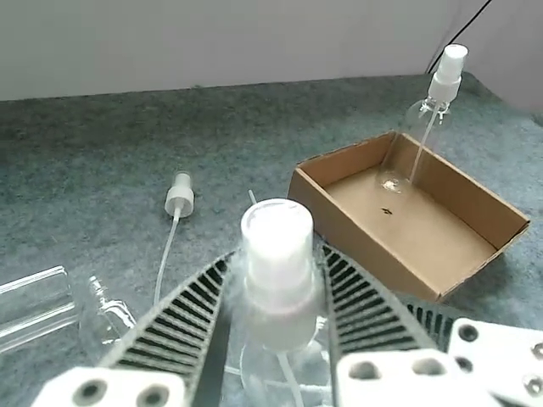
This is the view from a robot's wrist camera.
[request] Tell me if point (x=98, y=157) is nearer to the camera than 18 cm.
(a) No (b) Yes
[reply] a
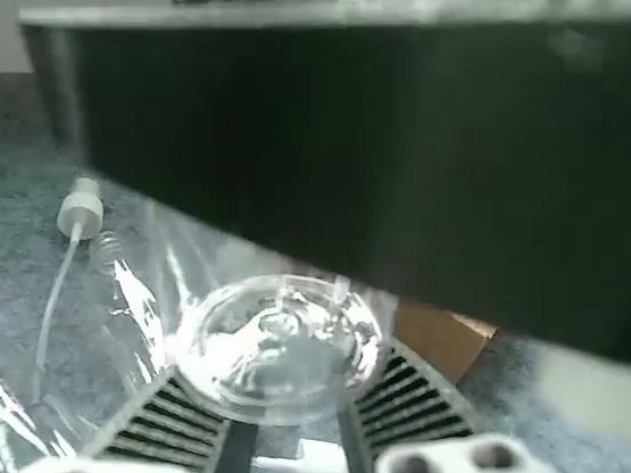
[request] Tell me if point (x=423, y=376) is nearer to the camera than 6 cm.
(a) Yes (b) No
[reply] b
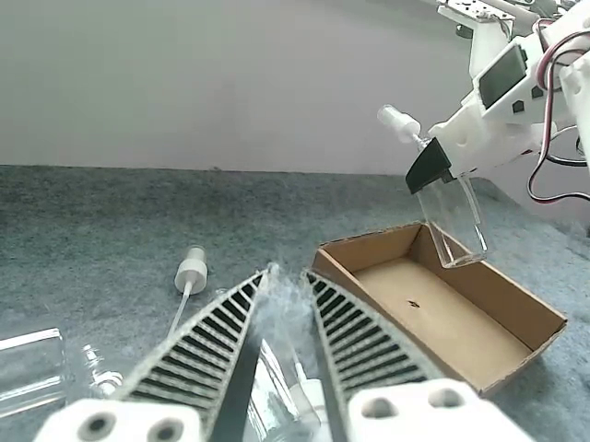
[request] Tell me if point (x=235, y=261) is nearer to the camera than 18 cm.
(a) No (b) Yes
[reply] a
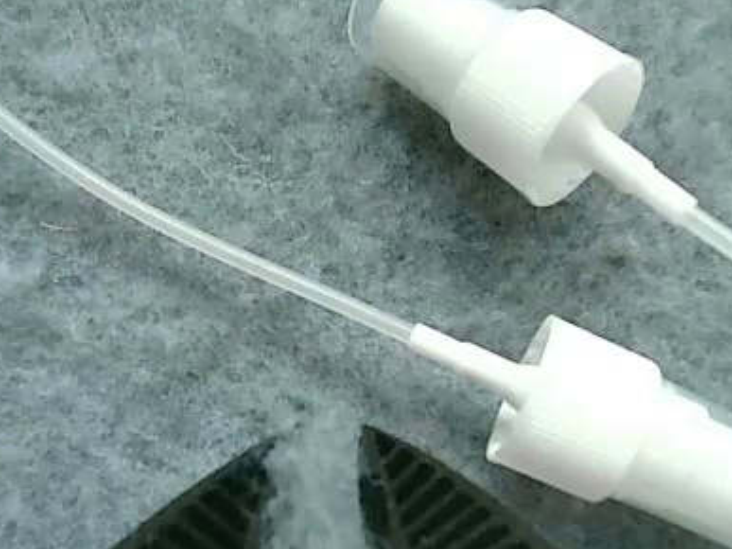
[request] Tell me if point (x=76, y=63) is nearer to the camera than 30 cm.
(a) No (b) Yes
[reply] b
